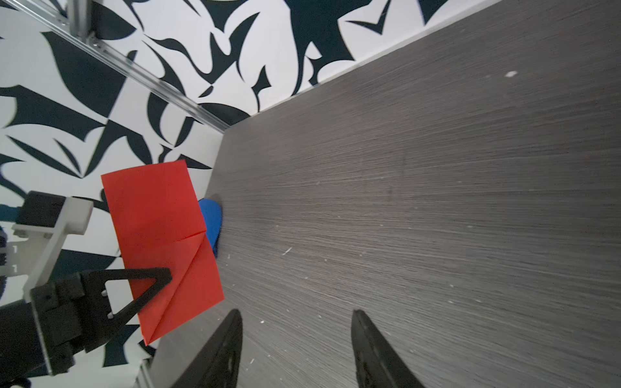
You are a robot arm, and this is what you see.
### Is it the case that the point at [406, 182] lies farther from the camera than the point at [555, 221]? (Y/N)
Y.

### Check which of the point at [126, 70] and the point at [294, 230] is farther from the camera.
The point at [126, 70].

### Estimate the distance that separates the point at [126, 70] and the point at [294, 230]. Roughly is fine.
Approximately 26 inches.

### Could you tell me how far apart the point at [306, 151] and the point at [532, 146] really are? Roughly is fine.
Approximately 12 inches.

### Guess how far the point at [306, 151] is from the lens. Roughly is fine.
Approximately 17 inches.

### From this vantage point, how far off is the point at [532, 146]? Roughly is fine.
Approximately 8 inches.

